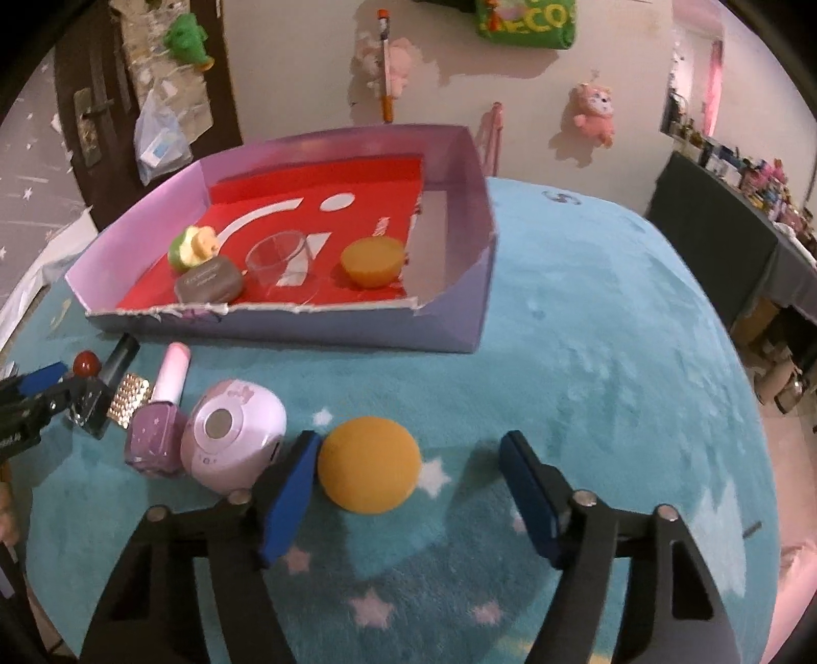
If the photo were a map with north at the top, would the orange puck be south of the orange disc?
No.

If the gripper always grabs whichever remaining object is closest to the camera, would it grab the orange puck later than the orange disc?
Yes.

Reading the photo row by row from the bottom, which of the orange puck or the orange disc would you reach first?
The orange disc.

